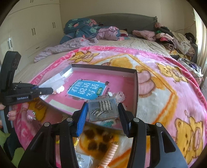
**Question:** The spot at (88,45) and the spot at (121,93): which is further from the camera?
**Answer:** The spot at (88,45)

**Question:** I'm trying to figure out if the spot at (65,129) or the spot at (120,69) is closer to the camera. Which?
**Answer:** The spot at (65,129)

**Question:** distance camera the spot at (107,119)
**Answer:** 10 centimeters

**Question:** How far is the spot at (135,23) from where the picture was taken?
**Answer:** 127 centimeters

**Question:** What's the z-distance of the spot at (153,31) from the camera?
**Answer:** 110 centimeters

